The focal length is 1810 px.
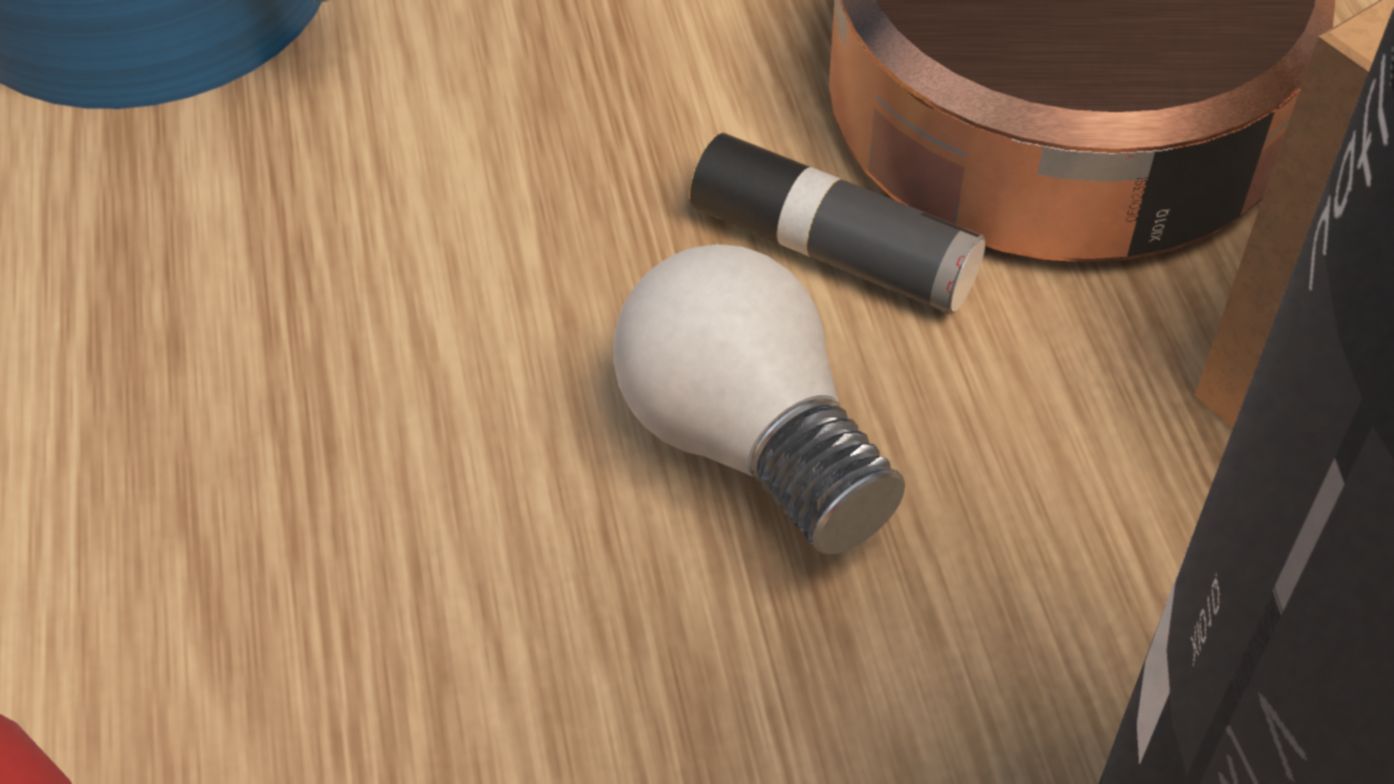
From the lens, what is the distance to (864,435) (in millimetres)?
266

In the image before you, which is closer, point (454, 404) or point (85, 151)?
point (454, 404)

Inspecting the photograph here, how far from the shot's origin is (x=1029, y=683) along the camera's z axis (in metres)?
0.263

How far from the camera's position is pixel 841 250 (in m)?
0.303

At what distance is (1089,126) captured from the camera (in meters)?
0.286

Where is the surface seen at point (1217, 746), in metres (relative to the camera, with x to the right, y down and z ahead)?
(0.045, 0.031, 0.156)

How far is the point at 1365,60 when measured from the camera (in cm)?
23.0

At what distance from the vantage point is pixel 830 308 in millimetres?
307

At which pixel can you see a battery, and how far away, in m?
(837, 222), 0.302 m

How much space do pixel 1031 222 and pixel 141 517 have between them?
152 mm

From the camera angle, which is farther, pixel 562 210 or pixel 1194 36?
pixel 562 210

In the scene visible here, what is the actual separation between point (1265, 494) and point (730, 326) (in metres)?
0.131

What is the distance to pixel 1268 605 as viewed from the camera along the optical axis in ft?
0.462

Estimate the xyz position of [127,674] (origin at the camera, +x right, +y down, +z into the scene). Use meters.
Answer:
(-0.084, 0.041, 0.265)

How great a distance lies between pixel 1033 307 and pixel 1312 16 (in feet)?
0.217

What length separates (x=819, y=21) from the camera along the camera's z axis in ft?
1.153

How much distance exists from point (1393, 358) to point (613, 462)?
0.183 metres

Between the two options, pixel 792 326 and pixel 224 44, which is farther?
pixel 224 44
